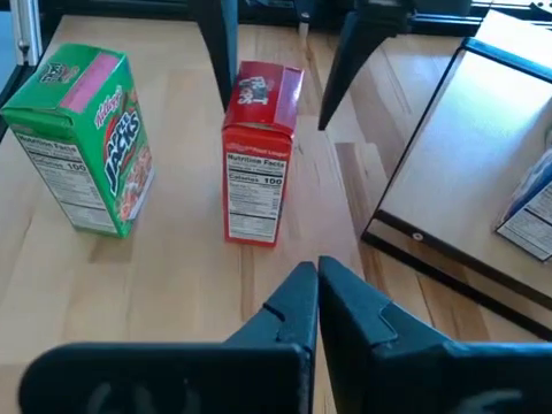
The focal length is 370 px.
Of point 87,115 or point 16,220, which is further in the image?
point 16,220

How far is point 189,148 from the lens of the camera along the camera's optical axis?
36.2cm

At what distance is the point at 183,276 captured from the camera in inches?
11.21

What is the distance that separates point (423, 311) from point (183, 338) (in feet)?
0.591

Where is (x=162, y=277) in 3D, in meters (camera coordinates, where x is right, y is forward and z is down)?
(-0.085, 0.283, 0.053)

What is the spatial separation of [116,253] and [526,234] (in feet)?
0.987

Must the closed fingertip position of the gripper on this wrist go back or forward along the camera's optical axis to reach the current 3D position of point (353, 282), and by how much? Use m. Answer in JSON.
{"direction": "back", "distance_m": 0.024}

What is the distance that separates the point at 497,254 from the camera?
10.46 inches

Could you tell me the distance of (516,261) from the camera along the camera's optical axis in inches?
10.38

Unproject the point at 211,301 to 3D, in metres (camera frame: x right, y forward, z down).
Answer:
(-0.048, 0.275, 0.070)

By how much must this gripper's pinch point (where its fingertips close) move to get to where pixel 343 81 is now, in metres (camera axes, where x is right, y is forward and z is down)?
(0.027, 0.112, -0.093)

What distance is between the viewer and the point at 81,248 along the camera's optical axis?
29.0 cm

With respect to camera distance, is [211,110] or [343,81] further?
[211,110]

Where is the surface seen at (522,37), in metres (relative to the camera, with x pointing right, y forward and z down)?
(0.309, 0.458, -0.212)

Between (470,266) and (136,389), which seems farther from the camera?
(470,266)

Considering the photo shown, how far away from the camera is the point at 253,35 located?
489 millimetres

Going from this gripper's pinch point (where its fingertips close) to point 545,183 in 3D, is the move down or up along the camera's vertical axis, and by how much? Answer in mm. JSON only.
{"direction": "up", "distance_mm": 33}

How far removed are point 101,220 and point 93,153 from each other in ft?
0.226

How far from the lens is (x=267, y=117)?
21.3cm

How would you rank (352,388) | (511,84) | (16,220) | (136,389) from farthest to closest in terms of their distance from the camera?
(511,84), (16,220), (352,388), (136,389)

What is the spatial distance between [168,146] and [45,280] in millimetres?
156

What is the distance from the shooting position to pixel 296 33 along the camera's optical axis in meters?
0.500

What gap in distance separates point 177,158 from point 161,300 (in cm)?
14.1

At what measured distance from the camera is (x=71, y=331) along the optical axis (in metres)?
0.254

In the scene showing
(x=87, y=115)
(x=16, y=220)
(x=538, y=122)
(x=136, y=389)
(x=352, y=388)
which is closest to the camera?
(x=136, y=389)

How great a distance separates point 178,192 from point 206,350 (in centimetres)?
30.6

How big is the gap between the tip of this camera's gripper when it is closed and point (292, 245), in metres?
0.200
